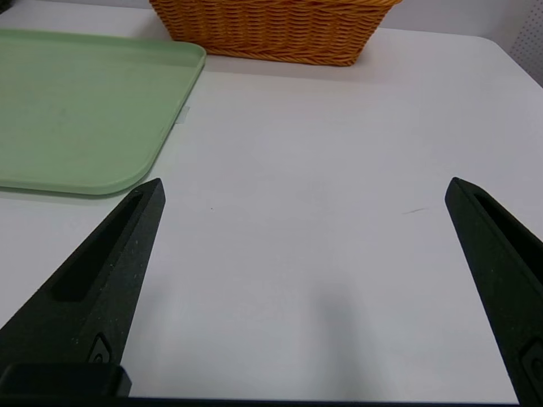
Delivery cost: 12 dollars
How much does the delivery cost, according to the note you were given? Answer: 12 dollars
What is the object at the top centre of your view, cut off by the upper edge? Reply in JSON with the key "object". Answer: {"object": "woven basket"}
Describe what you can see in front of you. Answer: Two black gripper fingers are held open over a white tabletop, with a flat green tray and a brown woven basket beyond them.
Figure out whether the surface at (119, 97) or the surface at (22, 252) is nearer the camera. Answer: the surface at (22, 252)
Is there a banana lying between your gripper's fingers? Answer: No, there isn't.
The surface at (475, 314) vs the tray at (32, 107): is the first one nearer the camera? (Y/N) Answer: Y
